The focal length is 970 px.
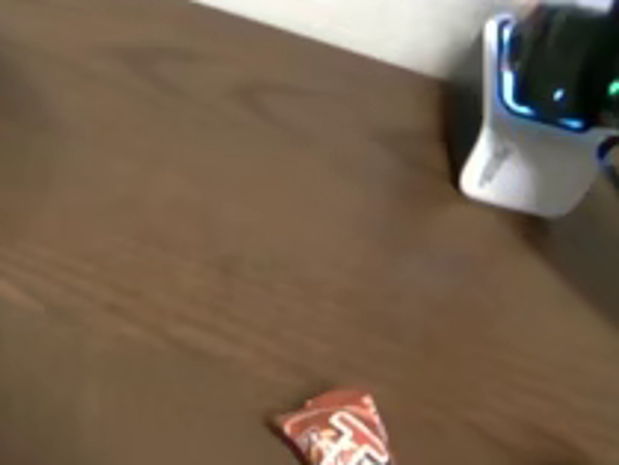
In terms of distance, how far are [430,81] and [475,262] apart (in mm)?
192

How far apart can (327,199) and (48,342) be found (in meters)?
0.231

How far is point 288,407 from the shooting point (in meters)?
0.527

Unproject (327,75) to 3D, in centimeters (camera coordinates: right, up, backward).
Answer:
(0.9, 12.0, -75.1)

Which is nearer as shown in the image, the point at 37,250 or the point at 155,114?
the point at 37,250

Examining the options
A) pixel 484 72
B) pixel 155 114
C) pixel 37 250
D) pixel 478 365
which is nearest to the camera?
pixel 37 250

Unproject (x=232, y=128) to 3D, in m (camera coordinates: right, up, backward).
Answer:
(-0.056, 0.072, -0.667)

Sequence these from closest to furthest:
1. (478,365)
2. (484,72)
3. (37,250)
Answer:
1. (37,250)
2. (478,365)
3. (484,72)

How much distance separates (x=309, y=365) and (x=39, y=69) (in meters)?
0.272

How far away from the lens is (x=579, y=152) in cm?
68.5

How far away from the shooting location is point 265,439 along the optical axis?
506mm

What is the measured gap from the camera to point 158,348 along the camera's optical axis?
51.8cm

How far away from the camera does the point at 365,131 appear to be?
2.364 feet

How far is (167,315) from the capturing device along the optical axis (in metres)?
0.535

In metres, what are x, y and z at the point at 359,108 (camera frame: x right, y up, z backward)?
(0.033, 0.093, -0.738)

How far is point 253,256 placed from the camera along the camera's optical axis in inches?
23.31

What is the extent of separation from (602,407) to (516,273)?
0.332 ft

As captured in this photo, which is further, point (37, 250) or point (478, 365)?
point (478, 365)

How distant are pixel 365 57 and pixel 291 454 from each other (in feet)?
1.257

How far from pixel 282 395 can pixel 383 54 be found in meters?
0.357

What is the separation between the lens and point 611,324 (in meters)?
0.676

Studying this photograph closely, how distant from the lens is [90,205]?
0.567 metres
